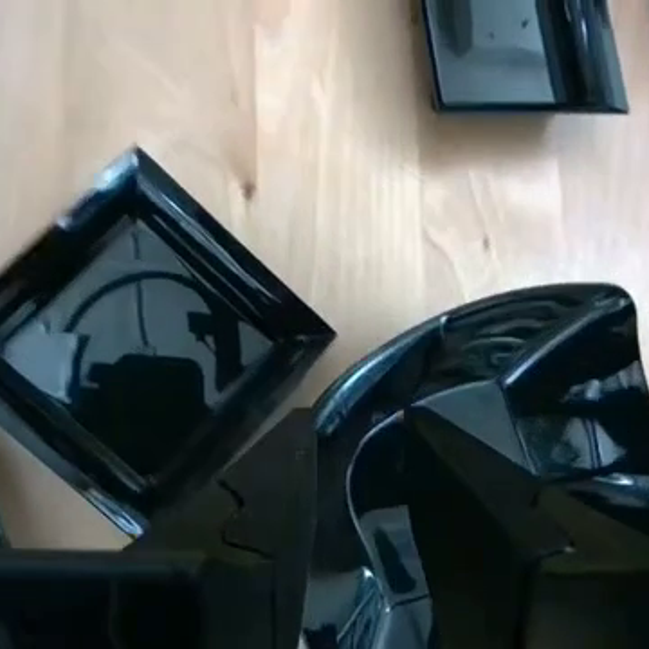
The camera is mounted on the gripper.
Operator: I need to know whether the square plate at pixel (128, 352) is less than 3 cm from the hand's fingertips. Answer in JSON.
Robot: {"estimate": false}
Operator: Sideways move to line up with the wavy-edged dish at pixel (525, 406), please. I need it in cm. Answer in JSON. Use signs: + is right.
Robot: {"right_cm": 4.2}
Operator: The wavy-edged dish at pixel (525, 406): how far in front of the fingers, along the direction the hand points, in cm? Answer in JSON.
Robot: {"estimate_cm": 1.7}
